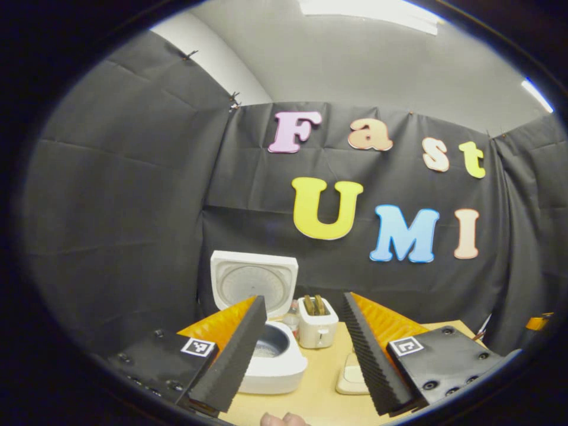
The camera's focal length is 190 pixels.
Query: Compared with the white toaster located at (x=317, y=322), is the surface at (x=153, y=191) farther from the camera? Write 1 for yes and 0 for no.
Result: 1
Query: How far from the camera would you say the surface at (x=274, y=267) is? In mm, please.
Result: 520
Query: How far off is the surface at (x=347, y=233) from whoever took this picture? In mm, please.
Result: 893
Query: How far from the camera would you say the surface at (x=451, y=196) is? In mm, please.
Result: 744
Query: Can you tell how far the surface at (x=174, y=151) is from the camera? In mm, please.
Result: 823
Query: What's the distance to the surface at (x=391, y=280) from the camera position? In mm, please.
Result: 797
